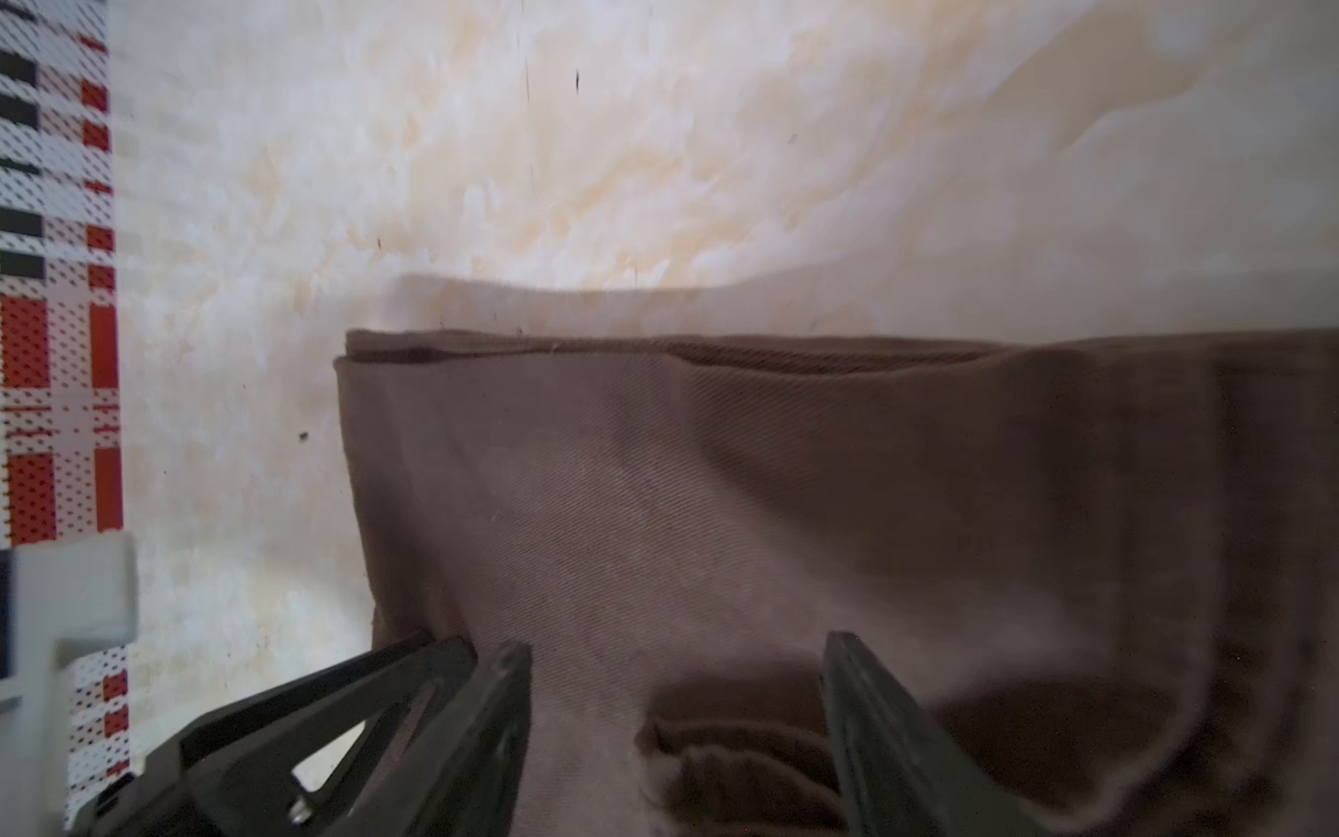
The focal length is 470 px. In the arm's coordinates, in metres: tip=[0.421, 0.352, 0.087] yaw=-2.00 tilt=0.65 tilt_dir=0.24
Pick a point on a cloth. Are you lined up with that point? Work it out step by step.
Cloth: at (690, 466)
Where the gripper would land if lowered straight down: (764, 578)
Offset right in the image ≈ -0.017 m
Offset up in the image ≈ 0.036 m
Image right, in the arm's axes = (cos(yaw), sin(yaw)) = (cos(-2.00), sin(-2.00)) = (-0.416, -0.909)
Image up, in the arm's axes = (-sin(yaw), cos(yaw)) = (0.909, -0.416)
Move = offset right × image right + offset up × image up = -0.017 × (-0.416, -0.909) + 0.036 × (0.909, -0.416) = (0.040, 0.000) m
New position = tip + move = (0.421, 0.352) + (0.040, 0.000) = (0.461, 0.352) m
Distance to move = √(0.040² + 0.000²) = 0.040 m
Lined up (within 0.02 m)? 0.040 ≥ 0.02, so no
